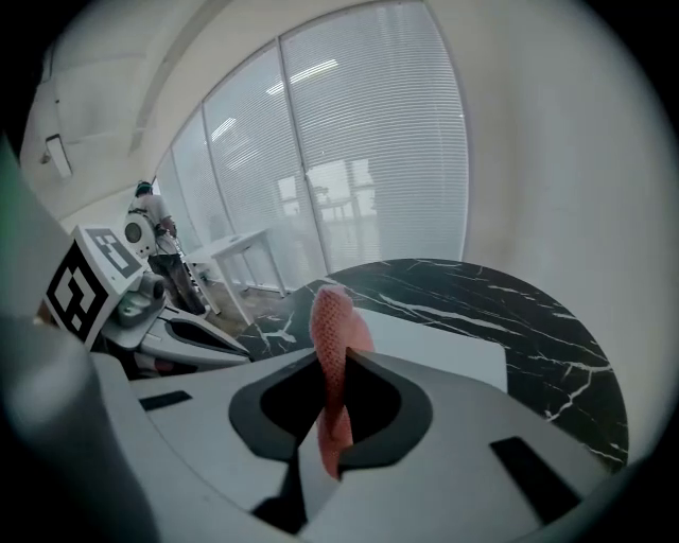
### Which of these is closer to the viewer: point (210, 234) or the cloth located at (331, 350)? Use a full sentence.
Of the cloth located at (331, 350) and point (210, 234), the one nearer the lens is the cloth located at (331, 350).

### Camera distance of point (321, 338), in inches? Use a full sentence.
Point (321, 338) has a depth from the camera of 3.3 in.

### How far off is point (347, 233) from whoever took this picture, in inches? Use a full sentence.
From where the picture was taken, point (347, 233) is about 47.5 in away.

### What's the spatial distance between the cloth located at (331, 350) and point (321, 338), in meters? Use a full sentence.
As the crow flies, the cloth located at (331, 350) to point (321, 338) is 0.008 m.

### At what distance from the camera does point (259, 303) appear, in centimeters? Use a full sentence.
From the lens, point (259, 303) is about 172.9 cm away.

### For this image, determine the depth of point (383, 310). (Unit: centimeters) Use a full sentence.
Relative to the camera, point (383, 310) sits at a depth of 33.4 cm.

